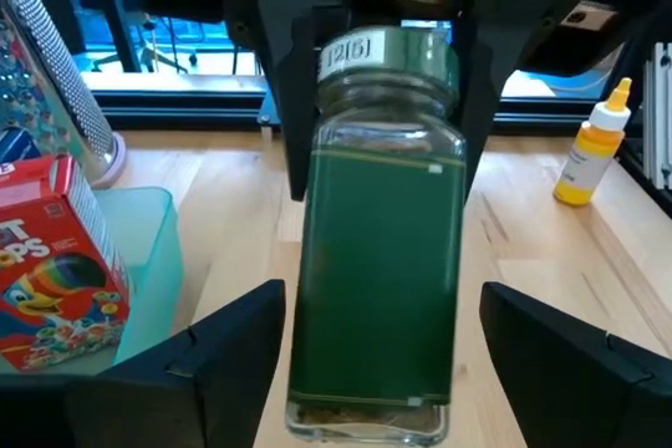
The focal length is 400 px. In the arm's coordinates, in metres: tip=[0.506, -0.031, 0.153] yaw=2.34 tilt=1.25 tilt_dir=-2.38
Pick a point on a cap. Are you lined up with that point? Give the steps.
Cap: at (408, 50)
Going straight down, the gripper lands at: (381, 298)
Gap right in the picture ≈ 0.005 m
Gap up in the picture ≈ 0.037 m
Picture right, in the arm's axes = (cos(yaw), sin(yaw)) = (cos(2.34), sin(2.34)) = (-0.696, 0.718)
Picture up, in the arm's axes = (-sin(yaw), cos(yaw)) = (-0.718, -0.696)
Move = gap right × picture right + gap up × picture up = 0.005 × (-0.696, 0.718) + 0.037 × (-0.718, -0.696) = (-0.030, -0.022) m
Goal = tip + move = (0.506, -0.031) + (-0.030, -0.022) = (0.476, -0.053) m
Length of the move = √((-0.030)² + (-0.022)²) = 0.037 m
Lined up (within 0.02 m)? 0.037 ≥ 0.02, so no
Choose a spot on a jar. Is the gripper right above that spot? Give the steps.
Jar: at (372, 346)
Going straight down, the gripper lands at: (381, 298)
Gap right in the picture ≈ -0.003 m
Gap up in the picture ≈ -0.015 m
Picture right, in the arm's axes = (cos(yaw), sin(yaw)) = (cos(2.34), sin(2.34)) = (-0.696, 0.718)
Picture up, in the arm's axes = (-sin(yaw), cos(yaw)) = (-0.718, -0.696)
Move = gap right × picture right + gap up × picture up = -0.003 × (-0.696, 0.718) + (-0.015) × (-0.718, -0.696) = (0.013, 0.008) m
Goal = tip + move = (0.506, -0.031) + (0.013, 0.008) = (0.519, -0.023) m
Length of the move = √(0.013² + 0.008²) = 0.015 m
Lined up (within 0.02 m)? 0.015 < 0.02, so yes
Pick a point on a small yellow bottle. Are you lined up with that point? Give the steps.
Small yellow bottle: at (599, 137)
Going straight down, the gripper lands at: (381, 298)
Gap right in the picture ≈ 0.213 m
Gap up in the picture ≈ 0.249 m
Picture right, in the arm's axes = (cos(yaw), sin(yaw)) = (cos(2.34), sin(2.34)) = (-0.696, 0.718)
Picture up, in the arm's axes = (-sin(yaw), cos(yaw)) = (-0.718, -0.696)
Move = gap right × picture right + gap up × picture up = 0.213 × (-0.696, 0.718) + 0.249 × (-0.718, -0.696) = (-0.327, -0.020) m
Goal = tip + move = (0.506, -0.031) + (-0.327, -0.020) = (0.179, -0.051) m
Length of the move = √((-0.327)² + (-0.020)²) = 0.328 m
Lined up (within 0.02 m)? 0.328 ≥ 0.02, so no
